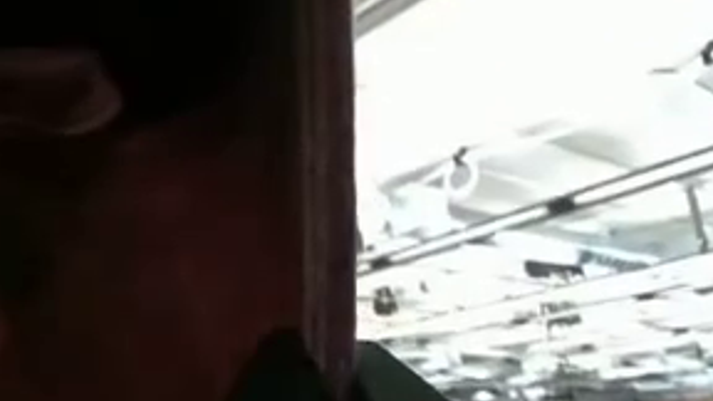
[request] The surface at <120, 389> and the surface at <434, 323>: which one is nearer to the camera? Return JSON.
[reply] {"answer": "surface at <120, 389>"}
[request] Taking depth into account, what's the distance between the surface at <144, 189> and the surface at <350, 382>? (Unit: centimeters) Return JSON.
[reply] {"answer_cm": 7.6}
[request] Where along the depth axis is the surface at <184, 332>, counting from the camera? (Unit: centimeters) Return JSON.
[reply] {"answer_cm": 14.7}
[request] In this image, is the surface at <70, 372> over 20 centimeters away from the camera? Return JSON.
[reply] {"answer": false}
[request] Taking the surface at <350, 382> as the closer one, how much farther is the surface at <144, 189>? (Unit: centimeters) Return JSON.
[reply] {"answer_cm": 6.1}
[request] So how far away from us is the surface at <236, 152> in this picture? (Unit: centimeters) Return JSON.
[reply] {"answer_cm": 14.7}
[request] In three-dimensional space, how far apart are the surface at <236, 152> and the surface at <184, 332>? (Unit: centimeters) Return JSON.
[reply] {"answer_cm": 3.5}
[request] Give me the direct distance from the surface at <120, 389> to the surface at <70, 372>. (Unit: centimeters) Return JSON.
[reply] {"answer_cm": 1.1}
